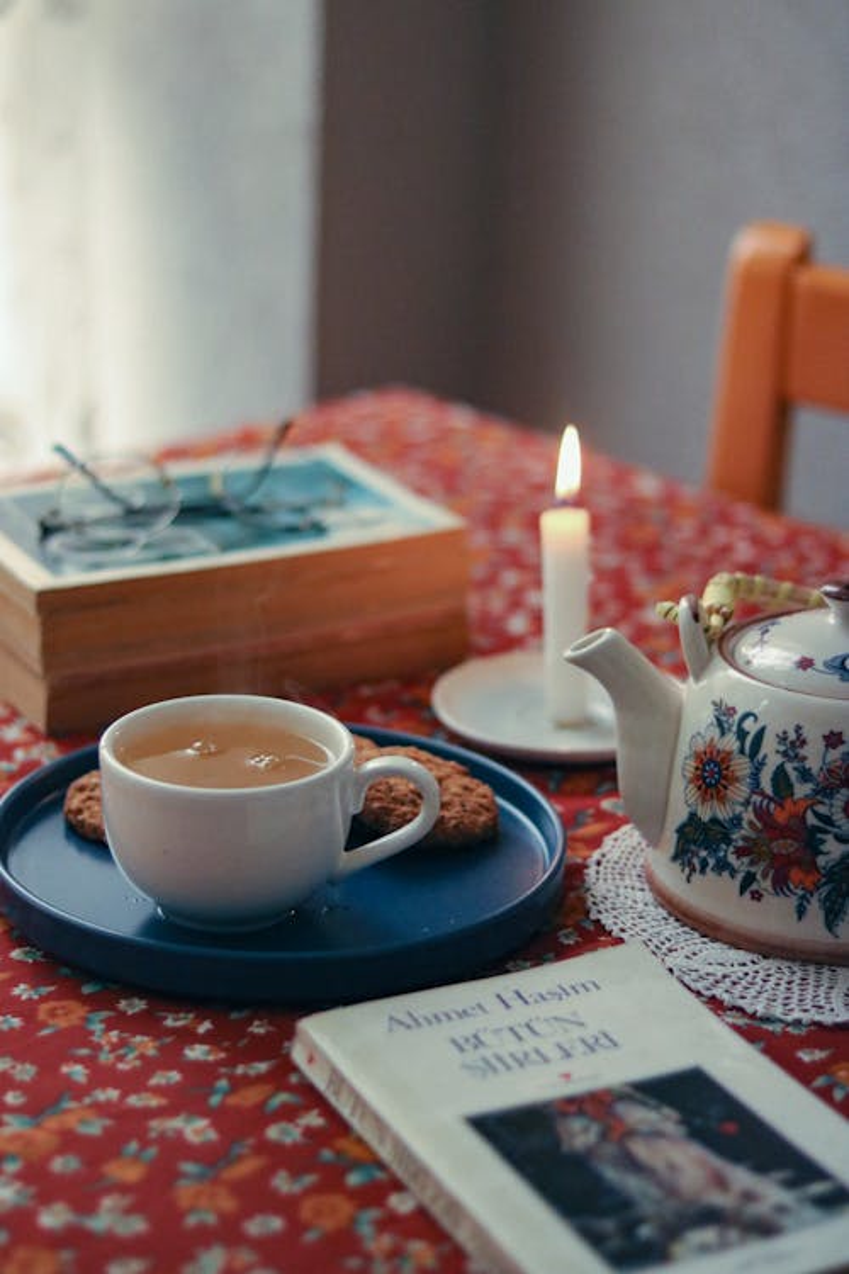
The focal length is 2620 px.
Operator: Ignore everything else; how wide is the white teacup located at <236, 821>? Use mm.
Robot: 78
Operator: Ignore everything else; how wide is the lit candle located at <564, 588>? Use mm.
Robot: 18
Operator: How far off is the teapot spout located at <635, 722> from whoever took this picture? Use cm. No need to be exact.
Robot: 93
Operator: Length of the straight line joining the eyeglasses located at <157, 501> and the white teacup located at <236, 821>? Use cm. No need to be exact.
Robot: 33
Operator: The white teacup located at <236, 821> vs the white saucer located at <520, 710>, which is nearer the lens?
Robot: white teacup
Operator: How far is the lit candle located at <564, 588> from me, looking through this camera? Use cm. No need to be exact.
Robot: 107
